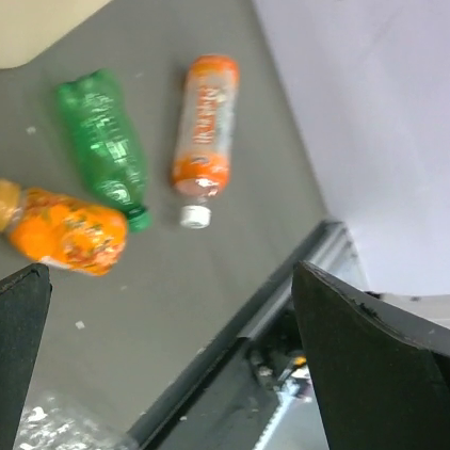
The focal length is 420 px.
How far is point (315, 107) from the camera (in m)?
0.752
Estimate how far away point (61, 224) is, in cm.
32.6
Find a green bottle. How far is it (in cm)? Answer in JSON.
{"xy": [102, 138], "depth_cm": 38.2}
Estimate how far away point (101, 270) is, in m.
0.361
